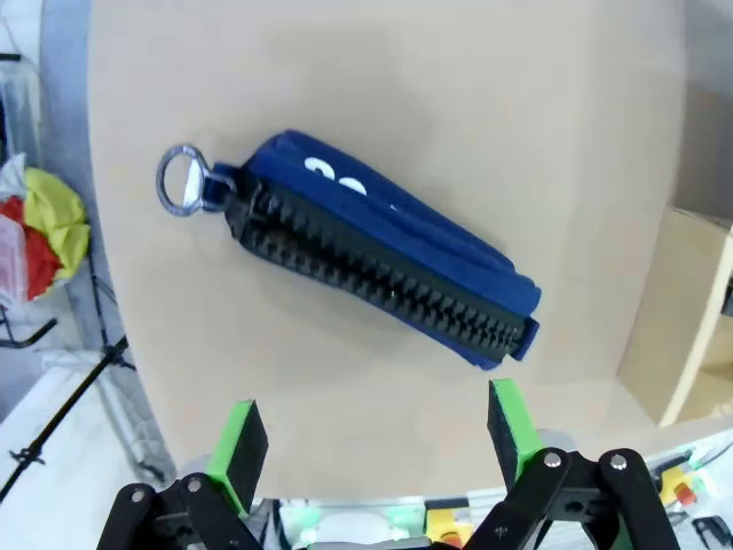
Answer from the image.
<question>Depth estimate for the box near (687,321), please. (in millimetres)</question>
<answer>approx. 272 millimetres</answer>
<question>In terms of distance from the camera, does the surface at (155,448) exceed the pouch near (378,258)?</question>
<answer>yes</answer>
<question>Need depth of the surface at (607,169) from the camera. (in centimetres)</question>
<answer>approx. 28.8 centimetres</answer>
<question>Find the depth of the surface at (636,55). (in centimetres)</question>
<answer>approx. 25.2 centimetres</answer>
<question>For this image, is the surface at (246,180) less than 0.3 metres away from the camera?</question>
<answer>yes</answer>
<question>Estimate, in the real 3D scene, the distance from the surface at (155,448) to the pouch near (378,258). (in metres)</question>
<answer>approx. 1.790 metres</answer>
